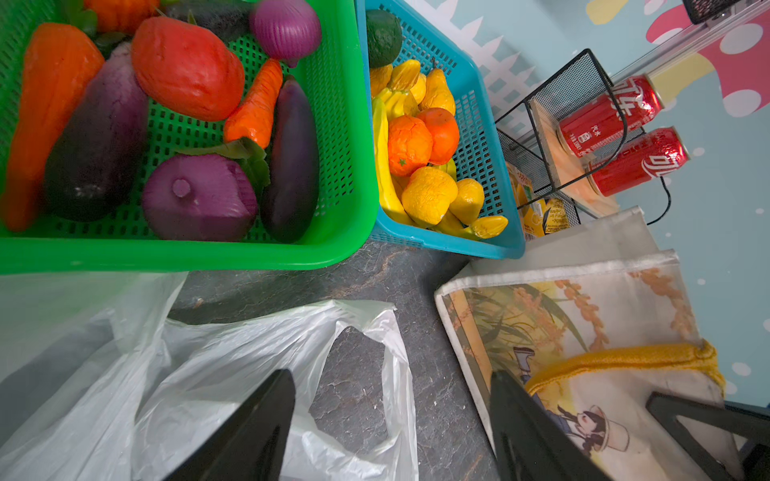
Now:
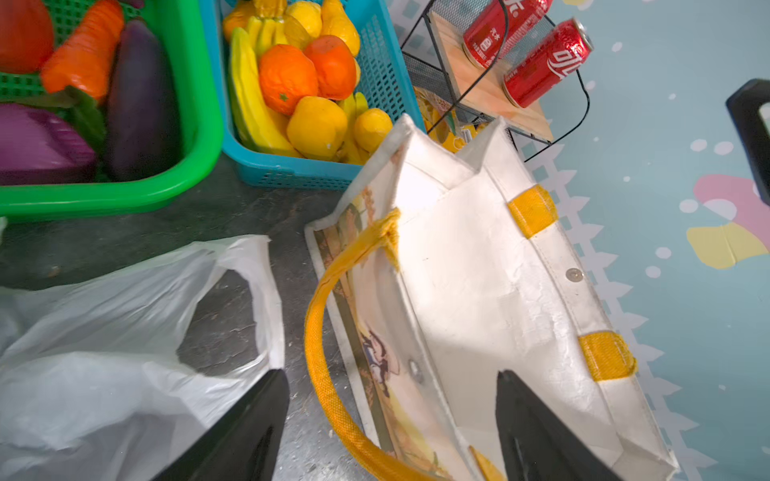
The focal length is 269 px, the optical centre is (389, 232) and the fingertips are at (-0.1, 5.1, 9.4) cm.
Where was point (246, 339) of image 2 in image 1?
[339, 396]
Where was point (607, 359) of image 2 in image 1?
out of view
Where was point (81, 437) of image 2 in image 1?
out of view
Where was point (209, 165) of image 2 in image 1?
[366, 237]
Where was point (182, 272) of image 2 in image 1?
[309, 324]
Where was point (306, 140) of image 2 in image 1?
[422, 208]
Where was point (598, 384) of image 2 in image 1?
out of view
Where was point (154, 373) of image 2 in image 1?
[310, 444]
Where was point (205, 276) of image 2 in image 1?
[328, 332]
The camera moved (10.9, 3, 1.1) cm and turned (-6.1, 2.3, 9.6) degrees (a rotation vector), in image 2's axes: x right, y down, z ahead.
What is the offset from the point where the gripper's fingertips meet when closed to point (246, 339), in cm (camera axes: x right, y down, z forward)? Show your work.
Match in image 1: (339, 396)
Lens distortion: small
Without the rotation = (339, 396) rotated by (6.1, -2.3, -9.6) degrees = (355, 366)
Shift in x = 355 - 246 = 109 px
Pixels from centre = 355 - 389 = -34 px
Depth = (focal length * move right - pixels from centre * move ahead) / shift = (269 * 10.9 - (-34) * 1.1) / 109 = (2932.1 - (-37.4)) / 109 = 2969.5 / 109 = 27.2 cm
Right of the camera: about -14.6 cm
Down from the camera: about 10.2 cm
From the fingertips = (right, down, depth) - fingertips = (-14.6, 10.2, 27.2) - (-0.1, 5.1, 9.4) = (-14.5, 5.1, 17.8) cm
If I closed now, would that point be between the fingertips? no
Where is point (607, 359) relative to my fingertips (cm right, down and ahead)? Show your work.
Match in image 1: out of view, so can't triangulate
Estimated depth: about 24.6 cm
Right of the camera: about 19.9 cm
Down from the camera: about 10.9 cm
From the fingertips = (right, down, depth) - fingertips = (19.9, 10.9, 24.6) - (-0.1, 5.1, 9.4) = (20.0, 5.8, 15.2) cm
If I closed now, would that point be between the fingertips? no
